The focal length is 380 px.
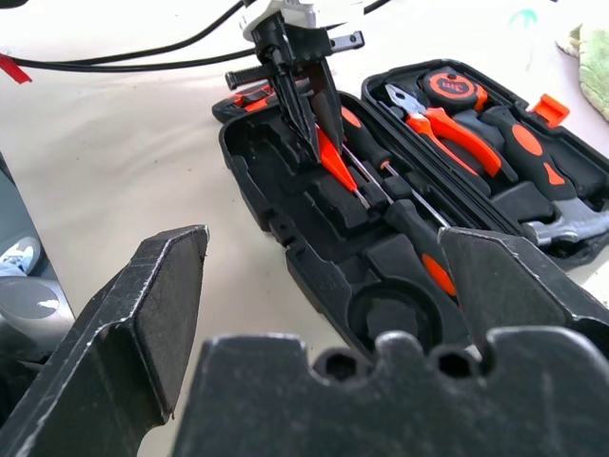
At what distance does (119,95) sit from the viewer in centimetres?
35.8

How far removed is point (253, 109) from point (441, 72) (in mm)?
201

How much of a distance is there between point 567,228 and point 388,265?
0.14 metres

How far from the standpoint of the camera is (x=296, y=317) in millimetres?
237

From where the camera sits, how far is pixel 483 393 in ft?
0.15

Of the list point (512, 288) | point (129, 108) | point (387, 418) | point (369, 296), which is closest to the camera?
point (387, 418)

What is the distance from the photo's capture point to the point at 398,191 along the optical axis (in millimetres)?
286

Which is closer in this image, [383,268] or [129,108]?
[383,268]

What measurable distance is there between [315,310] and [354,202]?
88 mm

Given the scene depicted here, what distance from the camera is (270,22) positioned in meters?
0.25

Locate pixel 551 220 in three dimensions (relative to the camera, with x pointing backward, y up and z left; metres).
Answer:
(-0.281, 0.005, -0.190)

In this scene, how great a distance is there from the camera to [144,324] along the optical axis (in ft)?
0.20

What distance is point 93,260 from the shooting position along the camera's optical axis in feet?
0.83

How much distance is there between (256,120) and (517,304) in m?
0.28

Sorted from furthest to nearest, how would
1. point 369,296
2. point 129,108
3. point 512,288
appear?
point 129,108 → point 369,296 → point 512,288

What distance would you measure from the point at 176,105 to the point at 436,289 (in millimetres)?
283

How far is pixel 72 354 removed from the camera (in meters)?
0.06

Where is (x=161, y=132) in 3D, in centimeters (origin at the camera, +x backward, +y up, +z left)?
(-33.2, 8.4, 12.4)

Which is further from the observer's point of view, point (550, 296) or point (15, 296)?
point (15, 296)

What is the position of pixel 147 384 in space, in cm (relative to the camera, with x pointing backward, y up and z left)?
(-6.3, -2.7, 2.6)

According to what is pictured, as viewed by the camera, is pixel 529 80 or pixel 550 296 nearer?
pixel 550 296

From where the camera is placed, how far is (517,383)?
47mm

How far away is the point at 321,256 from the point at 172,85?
9.61 inches
